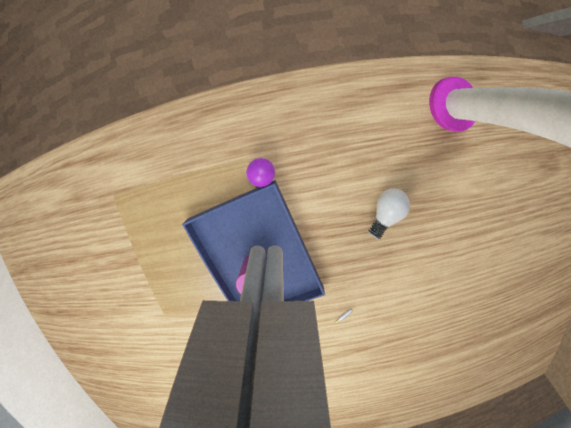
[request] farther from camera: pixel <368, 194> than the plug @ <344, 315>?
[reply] No
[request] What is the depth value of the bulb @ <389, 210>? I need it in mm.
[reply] 411 mm
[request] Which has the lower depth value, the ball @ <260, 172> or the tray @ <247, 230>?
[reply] The ball
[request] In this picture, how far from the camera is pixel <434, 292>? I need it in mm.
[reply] 515 mm
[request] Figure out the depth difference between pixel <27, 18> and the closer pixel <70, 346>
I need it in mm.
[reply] 394 mm
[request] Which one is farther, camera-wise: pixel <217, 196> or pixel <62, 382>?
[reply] Pixel <62, 382>
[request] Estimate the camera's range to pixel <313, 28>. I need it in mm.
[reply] 1113 mm
